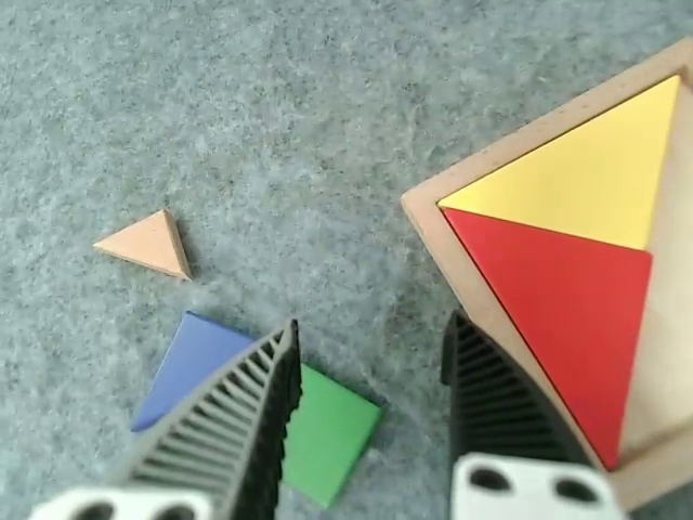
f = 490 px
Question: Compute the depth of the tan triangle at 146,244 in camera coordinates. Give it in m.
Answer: ~0.198 meters.

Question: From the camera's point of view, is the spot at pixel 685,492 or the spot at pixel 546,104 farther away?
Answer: The spot at pixel 546,104.

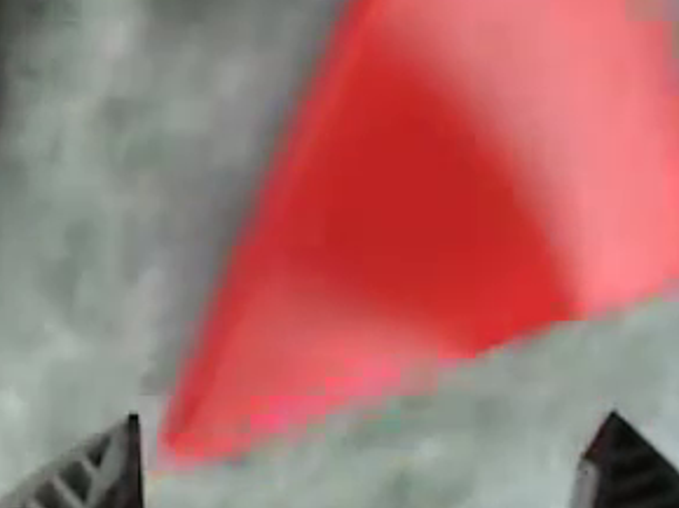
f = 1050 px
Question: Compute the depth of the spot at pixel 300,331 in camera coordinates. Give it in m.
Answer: ~0.124 meters.

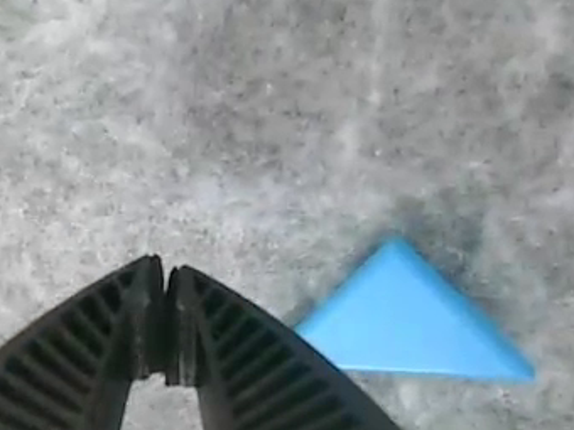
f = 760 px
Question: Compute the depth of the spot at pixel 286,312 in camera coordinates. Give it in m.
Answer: ~0.154 meters.

